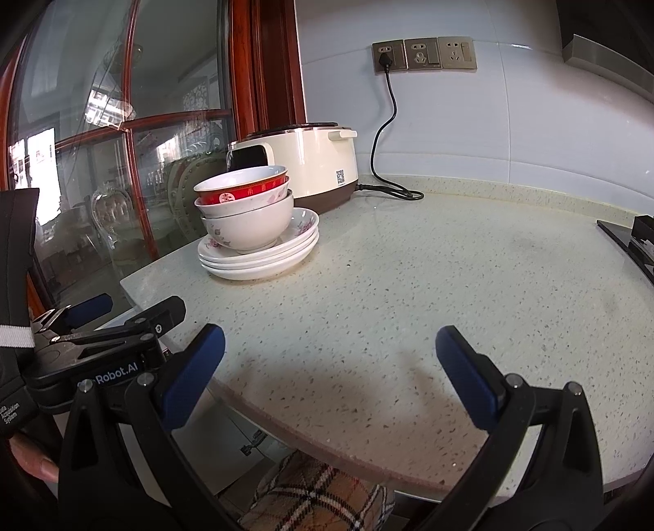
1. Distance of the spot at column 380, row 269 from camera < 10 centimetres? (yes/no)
no
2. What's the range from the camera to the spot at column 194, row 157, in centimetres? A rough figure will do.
53 centimetres
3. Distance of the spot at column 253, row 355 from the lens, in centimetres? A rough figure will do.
18 centimetres
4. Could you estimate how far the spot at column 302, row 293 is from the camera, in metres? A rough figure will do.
0.25 metres
